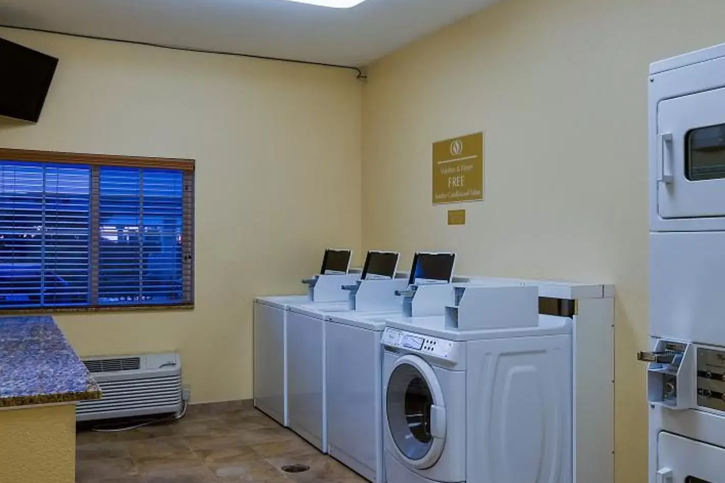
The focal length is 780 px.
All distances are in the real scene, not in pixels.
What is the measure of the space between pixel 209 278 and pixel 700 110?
15.0 ft

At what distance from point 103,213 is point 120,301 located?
2.18 feet

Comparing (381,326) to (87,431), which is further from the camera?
(87,431)

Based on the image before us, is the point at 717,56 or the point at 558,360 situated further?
the point at 558,360

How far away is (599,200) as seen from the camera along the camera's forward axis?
3903 millimetres

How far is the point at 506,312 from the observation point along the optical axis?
371 centimetres

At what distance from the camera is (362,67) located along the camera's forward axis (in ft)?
21.8

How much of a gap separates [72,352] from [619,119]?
2696 mm

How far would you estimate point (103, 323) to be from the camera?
19.4 ft

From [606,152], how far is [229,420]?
11.4 ft

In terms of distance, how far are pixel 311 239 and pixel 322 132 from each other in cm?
91

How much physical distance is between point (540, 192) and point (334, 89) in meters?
2.78

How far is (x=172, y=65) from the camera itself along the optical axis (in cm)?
608

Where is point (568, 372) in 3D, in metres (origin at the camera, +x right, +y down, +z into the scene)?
(1.01, 0.63, 3.74)

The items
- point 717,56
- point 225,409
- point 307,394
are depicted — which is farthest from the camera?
point 225,409

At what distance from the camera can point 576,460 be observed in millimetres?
3738

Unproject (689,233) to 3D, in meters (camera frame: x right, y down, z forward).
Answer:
(0.98, -0.02, 2.25)

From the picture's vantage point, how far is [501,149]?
4773 mm

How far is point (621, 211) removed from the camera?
3.75 m

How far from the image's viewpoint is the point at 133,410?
5560 mm

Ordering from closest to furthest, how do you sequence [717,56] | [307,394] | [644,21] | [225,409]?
[717,56] → [644,21] → [307,394] → [225,409]

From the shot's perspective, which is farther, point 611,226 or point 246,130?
point 246,130

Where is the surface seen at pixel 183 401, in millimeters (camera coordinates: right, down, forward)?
(-1291, 1168, 5897)
